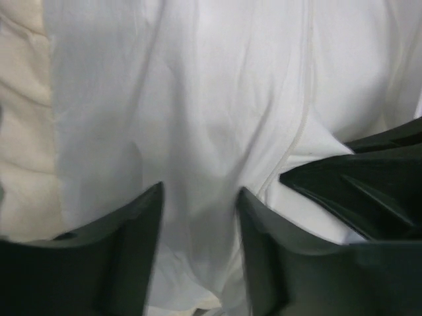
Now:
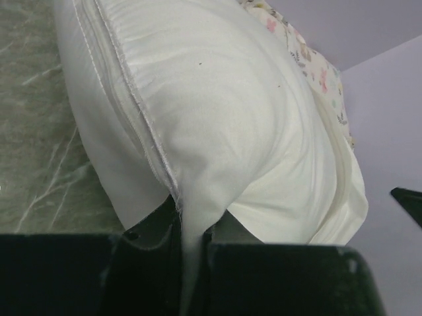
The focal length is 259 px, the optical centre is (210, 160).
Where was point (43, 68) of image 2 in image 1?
out of view
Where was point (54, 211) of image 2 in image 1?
out of view
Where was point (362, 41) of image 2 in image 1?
out of view
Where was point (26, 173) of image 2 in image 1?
out of view
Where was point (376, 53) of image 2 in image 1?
out of view
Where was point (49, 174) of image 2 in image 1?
out of view
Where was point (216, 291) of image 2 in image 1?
on the gripper
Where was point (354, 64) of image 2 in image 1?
out of view
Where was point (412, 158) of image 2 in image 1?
out of view
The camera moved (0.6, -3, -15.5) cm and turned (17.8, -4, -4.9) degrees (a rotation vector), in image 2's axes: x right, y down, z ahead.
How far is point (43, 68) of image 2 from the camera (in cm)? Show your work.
In image 1: out of view, so can't triangulate
Estimated depth ≈ 34.7 cm
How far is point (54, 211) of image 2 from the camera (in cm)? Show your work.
In image 1: out of view, so can't triangulate
Estimated depth ≈ 31.8 cm
